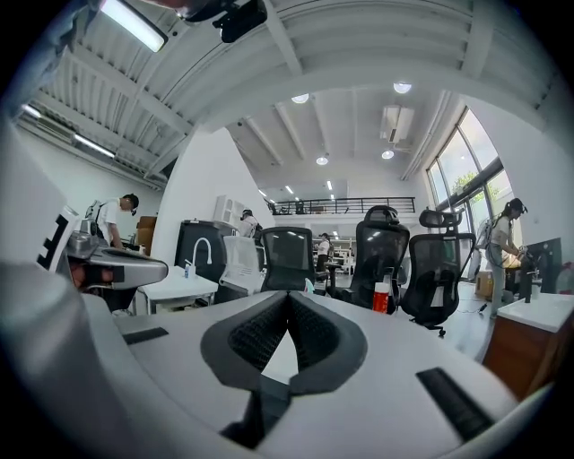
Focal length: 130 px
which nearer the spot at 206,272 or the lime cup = Lime cup not found
red bottle position in the image = 382,298
